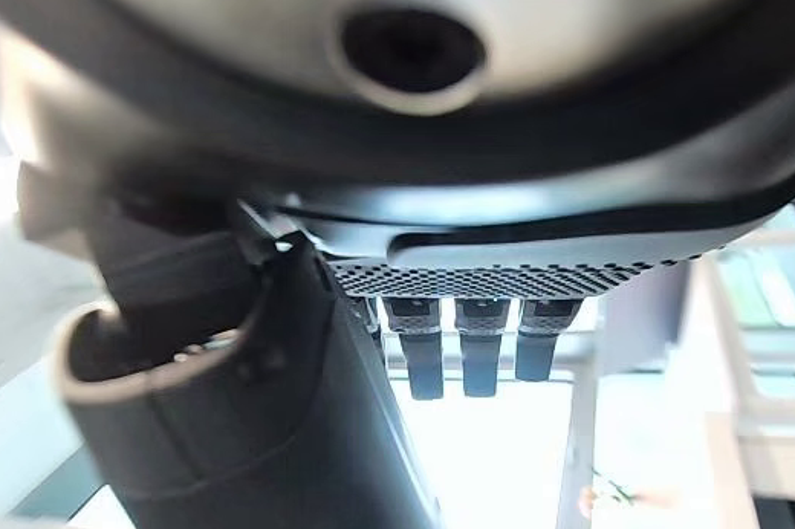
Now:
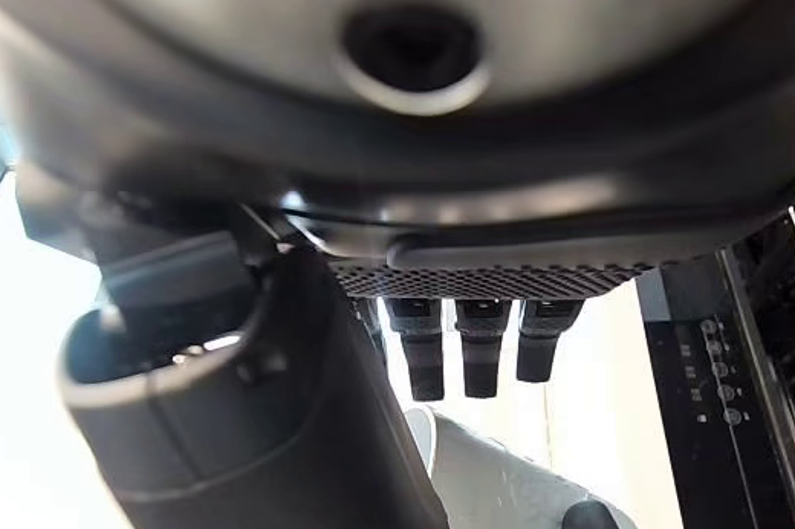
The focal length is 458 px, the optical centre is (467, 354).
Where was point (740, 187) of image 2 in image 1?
on the gripper
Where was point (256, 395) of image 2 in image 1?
on the gripper
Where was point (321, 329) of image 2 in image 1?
on the gripper
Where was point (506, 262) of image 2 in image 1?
on the gripper
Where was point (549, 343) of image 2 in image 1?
on the gripper
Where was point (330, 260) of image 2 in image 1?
on the gripper
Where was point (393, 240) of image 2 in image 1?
on the gripper
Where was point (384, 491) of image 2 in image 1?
on the gripper
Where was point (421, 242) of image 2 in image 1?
on the gripper
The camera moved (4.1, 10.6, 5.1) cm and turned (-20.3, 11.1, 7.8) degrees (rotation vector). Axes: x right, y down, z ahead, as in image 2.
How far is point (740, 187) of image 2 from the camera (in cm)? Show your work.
Match in image 1: it moves with the camera, so can't triangulate
Depth ≈ 5.6 cm
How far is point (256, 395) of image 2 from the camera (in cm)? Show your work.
Match in image 1: it moves with the camera, so can't triangulate
Depth ≈ 5.4 cm
